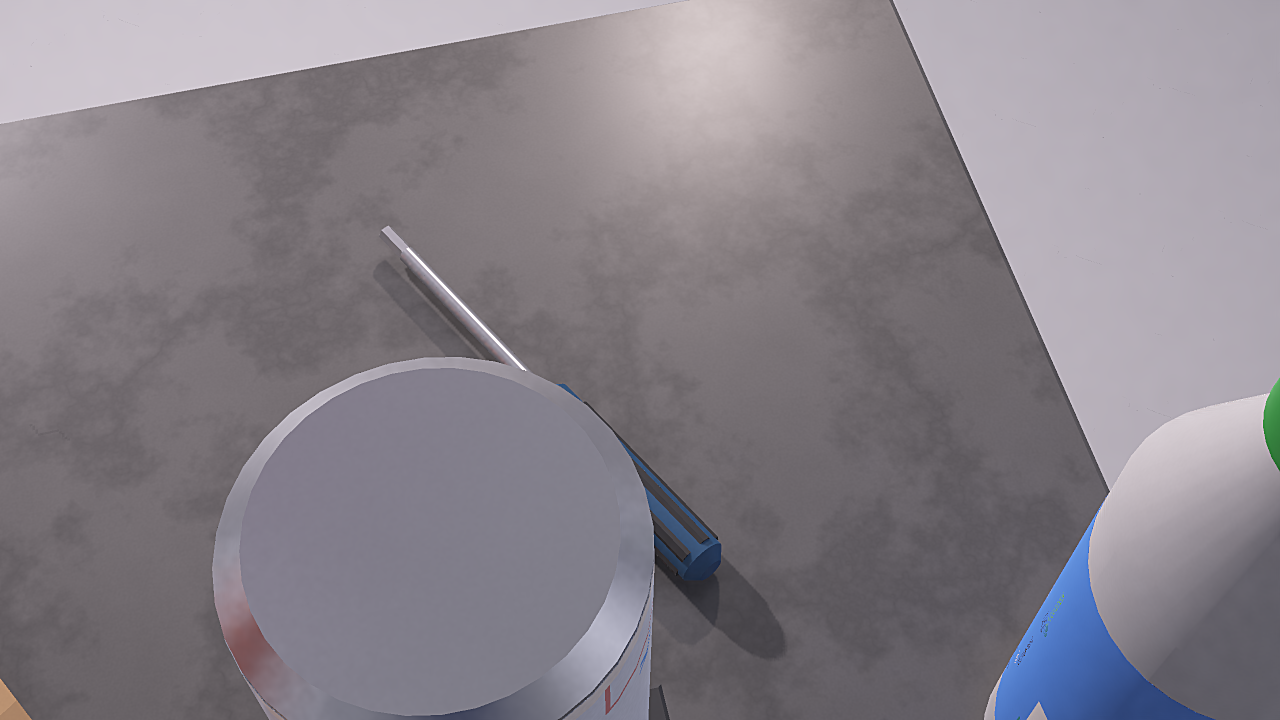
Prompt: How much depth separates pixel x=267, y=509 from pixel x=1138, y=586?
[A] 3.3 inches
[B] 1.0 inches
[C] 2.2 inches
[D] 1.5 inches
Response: A

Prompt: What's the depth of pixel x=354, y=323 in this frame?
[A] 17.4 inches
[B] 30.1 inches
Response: A

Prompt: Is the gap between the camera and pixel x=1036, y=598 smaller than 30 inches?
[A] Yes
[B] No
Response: A

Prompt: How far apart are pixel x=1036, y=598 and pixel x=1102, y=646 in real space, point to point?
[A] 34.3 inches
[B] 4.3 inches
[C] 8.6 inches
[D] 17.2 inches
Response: B

